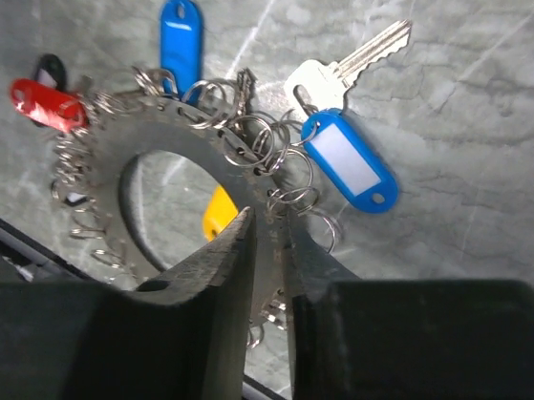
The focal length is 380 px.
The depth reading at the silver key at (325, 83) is 147 millimeters.
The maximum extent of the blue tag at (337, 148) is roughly 49 millimeters.
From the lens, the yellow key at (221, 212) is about 189 millimeters away.
